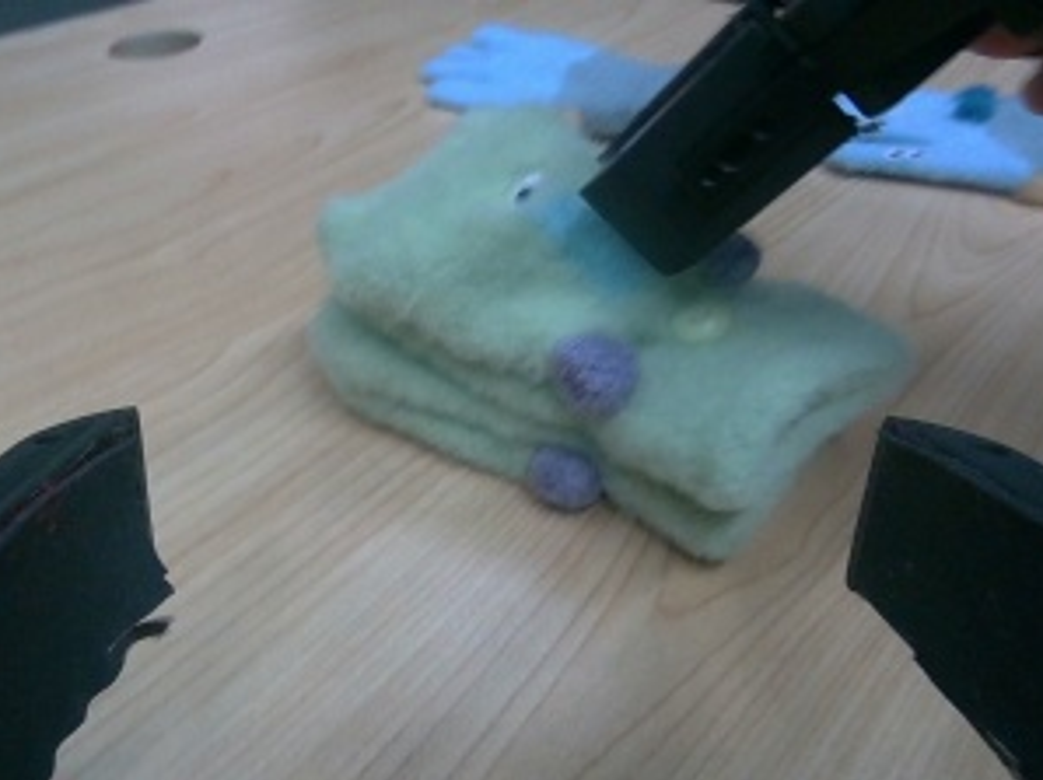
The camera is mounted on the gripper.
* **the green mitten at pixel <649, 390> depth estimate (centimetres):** 14
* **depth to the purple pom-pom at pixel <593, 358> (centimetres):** 14
